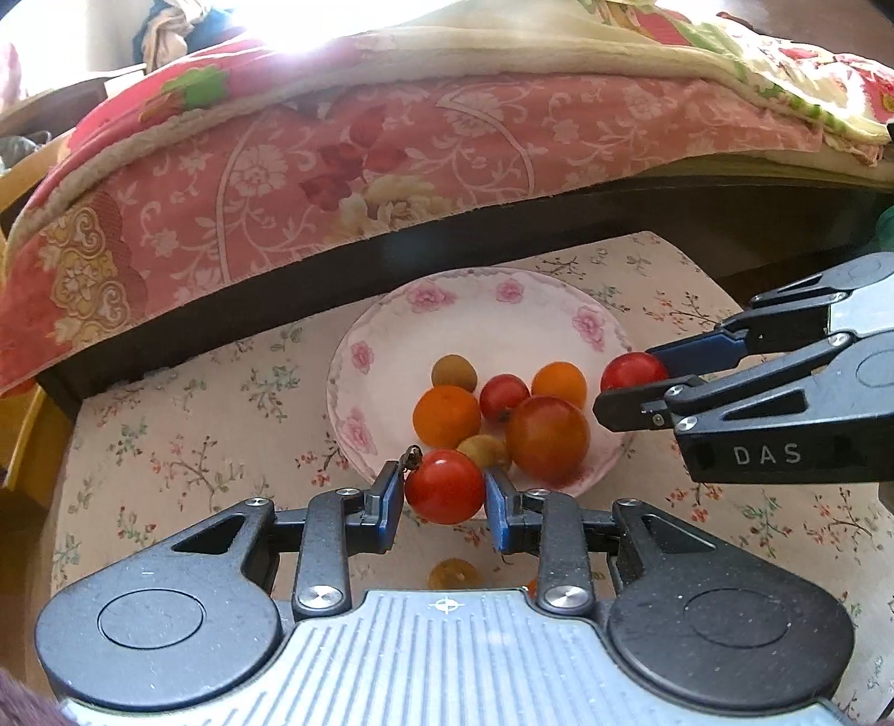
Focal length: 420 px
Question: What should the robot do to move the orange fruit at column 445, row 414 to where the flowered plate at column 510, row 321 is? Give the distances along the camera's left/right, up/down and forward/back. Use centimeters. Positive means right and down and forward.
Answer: (+4.5, -5.8, +7.2)

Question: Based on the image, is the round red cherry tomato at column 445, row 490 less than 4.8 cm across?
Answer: yes

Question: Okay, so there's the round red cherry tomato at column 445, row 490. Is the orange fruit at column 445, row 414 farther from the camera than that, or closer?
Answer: farther

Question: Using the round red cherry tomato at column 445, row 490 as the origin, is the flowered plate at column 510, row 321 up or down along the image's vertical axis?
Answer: up

